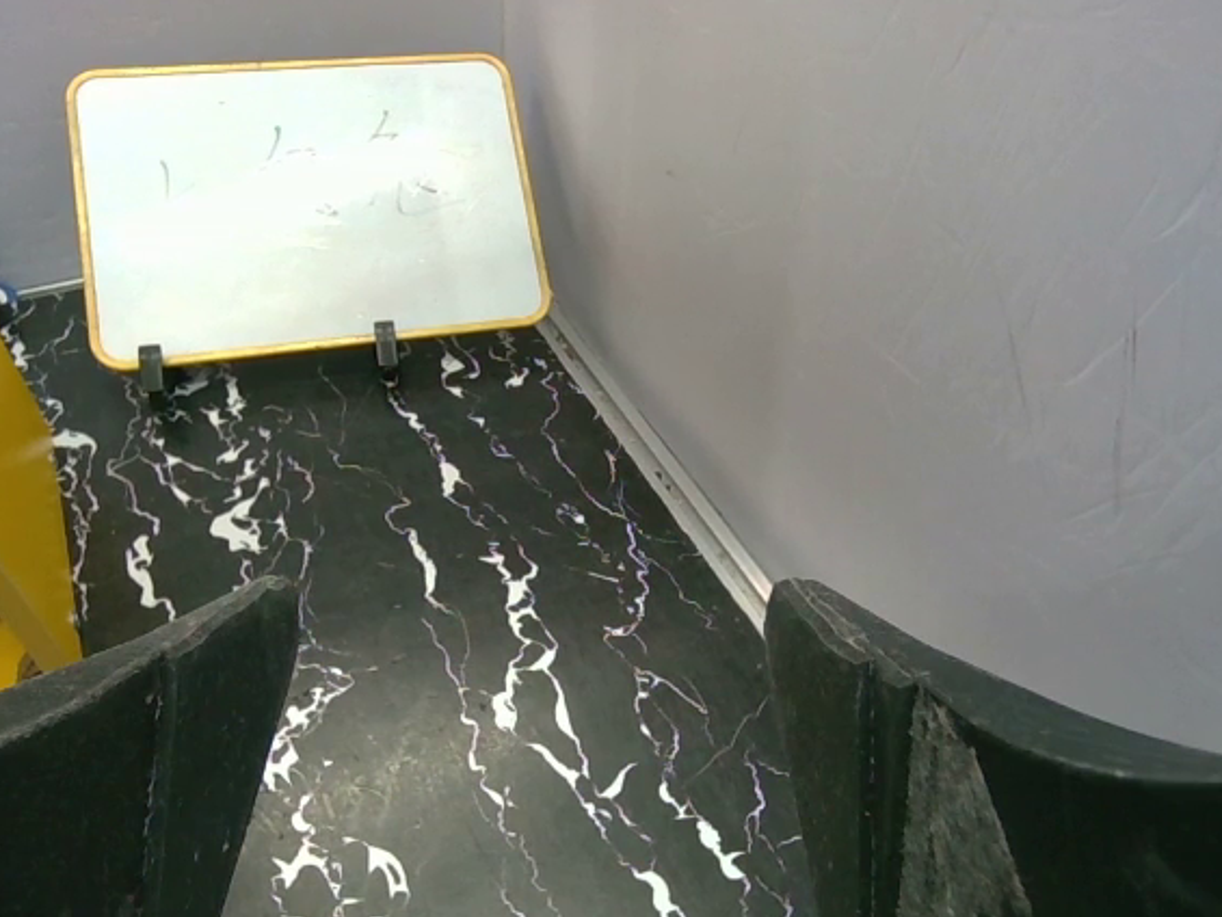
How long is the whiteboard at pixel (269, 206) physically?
About 29.5 cm.
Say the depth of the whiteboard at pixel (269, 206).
About 56.8 cm.
